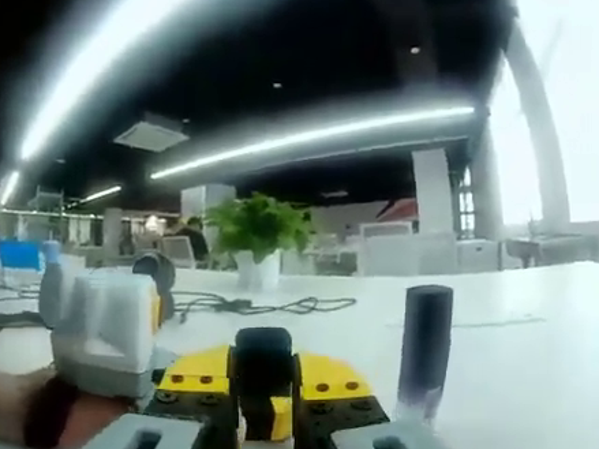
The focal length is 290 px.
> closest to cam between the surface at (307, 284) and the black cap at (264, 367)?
The black cap at (264, 367)
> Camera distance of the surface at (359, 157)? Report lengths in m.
5.012 m
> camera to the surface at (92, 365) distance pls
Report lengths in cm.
11.4 cm
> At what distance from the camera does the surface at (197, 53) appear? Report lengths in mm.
2244 mm
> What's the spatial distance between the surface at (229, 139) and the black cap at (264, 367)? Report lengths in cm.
431.2 cm
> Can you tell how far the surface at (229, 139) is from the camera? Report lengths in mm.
4083 mm
